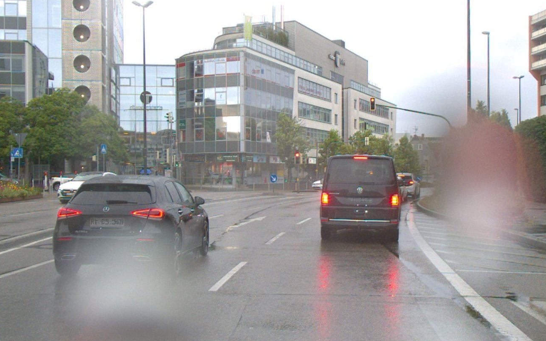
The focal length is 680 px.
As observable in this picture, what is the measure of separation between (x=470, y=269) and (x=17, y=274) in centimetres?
692

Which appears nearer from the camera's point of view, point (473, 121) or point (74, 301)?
point (74, 301)

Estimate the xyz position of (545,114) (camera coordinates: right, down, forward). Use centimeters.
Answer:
(1336, -264, 3324)

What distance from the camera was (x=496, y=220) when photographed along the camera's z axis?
65.0 ft

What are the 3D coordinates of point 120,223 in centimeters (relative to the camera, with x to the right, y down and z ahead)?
(-203, 68, 912)

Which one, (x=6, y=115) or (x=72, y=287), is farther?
(x=6, y=115)

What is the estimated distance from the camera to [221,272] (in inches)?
415

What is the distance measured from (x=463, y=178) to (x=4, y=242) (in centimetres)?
1511

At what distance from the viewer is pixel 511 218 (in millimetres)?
19817

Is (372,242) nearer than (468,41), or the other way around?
(372,242)

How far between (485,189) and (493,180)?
1336 millimetres

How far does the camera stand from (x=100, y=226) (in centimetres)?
915

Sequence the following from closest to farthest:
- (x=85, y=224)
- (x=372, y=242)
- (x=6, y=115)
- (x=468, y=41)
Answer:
(x=85, y=224) → (x=372, y=242) → (x=468, y=41) → (x=6, y=115)

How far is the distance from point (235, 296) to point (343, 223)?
24.2 feet

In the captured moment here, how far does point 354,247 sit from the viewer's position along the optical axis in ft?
49.6

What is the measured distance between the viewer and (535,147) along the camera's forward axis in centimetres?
3258

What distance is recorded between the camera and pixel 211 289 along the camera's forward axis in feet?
29.1

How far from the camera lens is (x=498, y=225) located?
18878 mm

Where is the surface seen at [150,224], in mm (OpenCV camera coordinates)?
(-1660, 698, 9301)

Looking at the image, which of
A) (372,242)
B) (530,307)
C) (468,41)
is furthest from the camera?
(468,41)

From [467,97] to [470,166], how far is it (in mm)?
13784

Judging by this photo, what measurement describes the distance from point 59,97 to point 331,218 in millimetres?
66605

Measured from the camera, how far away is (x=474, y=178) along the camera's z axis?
74.5 ft
